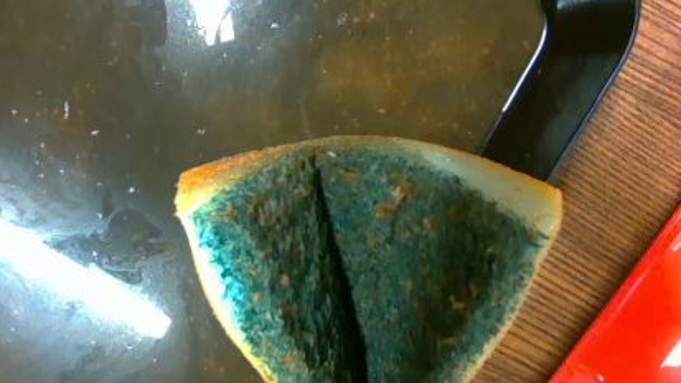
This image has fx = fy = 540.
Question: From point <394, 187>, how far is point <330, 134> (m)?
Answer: approximately 0.101 m

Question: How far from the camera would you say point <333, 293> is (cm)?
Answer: approximately 7.4 cm

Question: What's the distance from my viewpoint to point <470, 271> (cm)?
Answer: approximately 7.0 cm

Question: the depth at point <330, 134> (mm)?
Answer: approximately 173 mm

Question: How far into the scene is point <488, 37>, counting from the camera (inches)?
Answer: approximately 6.4 in

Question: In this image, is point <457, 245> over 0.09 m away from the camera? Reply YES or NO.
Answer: NO

